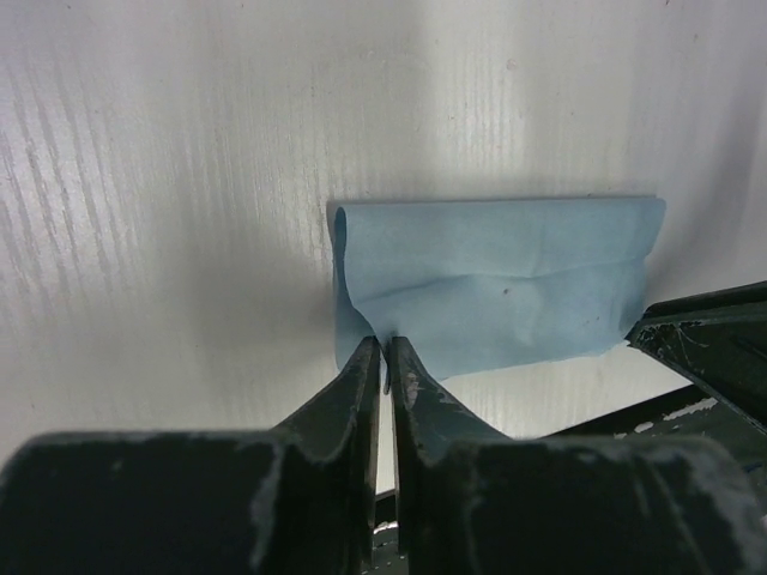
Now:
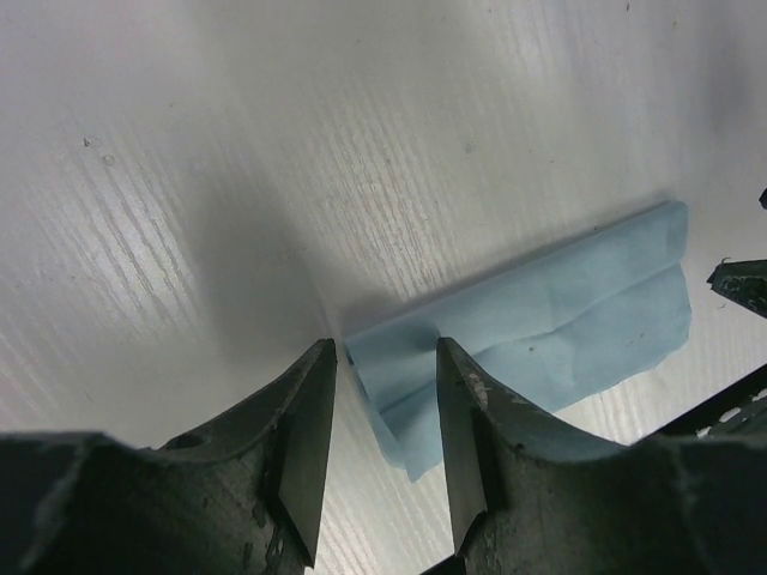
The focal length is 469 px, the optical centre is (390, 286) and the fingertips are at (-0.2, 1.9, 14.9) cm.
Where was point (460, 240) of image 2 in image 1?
[475, 152]
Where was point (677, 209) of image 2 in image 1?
[657, 204]
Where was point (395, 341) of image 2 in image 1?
[390, 226]
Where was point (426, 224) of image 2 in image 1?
[450, 122]
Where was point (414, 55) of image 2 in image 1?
out of view
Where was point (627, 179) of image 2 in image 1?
[625, 159]
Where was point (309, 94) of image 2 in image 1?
out of view
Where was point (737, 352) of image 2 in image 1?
[663, 371]
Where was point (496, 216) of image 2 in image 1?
[513, 143]
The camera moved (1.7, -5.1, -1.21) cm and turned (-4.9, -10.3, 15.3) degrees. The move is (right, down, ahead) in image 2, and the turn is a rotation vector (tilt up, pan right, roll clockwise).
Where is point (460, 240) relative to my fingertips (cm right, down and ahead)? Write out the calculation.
In image 1: (475, 152)
Lens distortion: small
With the camera's turn undone = (475, 152) rotated by (4.9, 10.3, -15.3) degrees = (521, 70)
Disparity in y = 70 - 240 = -170 px
Pixels from centre = 70 - 286 = -216 px
Depth = (focal length * move down - pixels from centre * move ahead) / disparity = (469 * (-5.1) - (-216) * (-1.21)) / (-170) = (-2391.9 - 261.36) / (-170) = -2653.26 / (-170) = 15.6 cm
Right of the camera = (x - centre x) * depth / focal length = (460 - 390) * 15.6 / 469 = 2.3 cm
Down from the camera = (y - centre y) * depth / focal length = (240 - 286) * 15.6 / 469 = -1.5 cm
From the fingertips = (right, down, depth) - fingertips = (2.3, -1.5, 15.6) - (-0.2, 1.9, 14.9) = (2.5, -3.4, 0.7) cm
Between the fingers? no
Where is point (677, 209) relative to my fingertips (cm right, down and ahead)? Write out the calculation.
In image 1: (657, 204)
Lens distortion: small
With the camera's turn undone = (657, 204) rotated by (4.9, 10.3, -15.3) degrees = (748, 57)
Disparity in y = 57 - 209 = -152 px
Pixels from centre = 57 - 286 = -229 px
Depth = (focal length * move down - pixels from centre * move ahead) / disparity = (469 * (-5.1) - (-229) * (-1.21)) / (-152) = (-2391.9 - 277.09) / (-152) = -2668.99 / (-152) = 17.6 cm
Right of the camera = (x - centre x) * depth / focal length = (677 - 390) * 17.6 / 469 = 10.8 cm
Down from the camera = (y - centre y) * depth / focal length = (209 - 286) * 17.6 / 469 = -2.9 cm
From the fingertips = (right, down, depth) - fingertips = (10.8, -2.9, 17.6) - (-0.2, 1.9, 14.9) = (11.0, -4.8, 2.7) cm
Between the fingers? no
